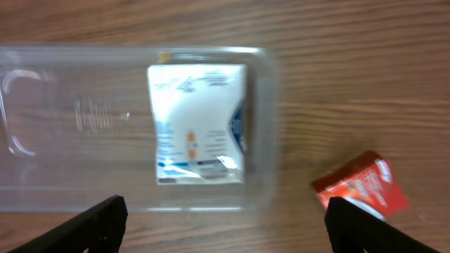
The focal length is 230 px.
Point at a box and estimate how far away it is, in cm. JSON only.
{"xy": [199, 123], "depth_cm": 20.4}
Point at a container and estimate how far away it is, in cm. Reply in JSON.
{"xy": [84, 120], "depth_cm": 27.9}
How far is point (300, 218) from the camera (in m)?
0.31
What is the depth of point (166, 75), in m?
0.19
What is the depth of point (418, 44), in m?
0.26
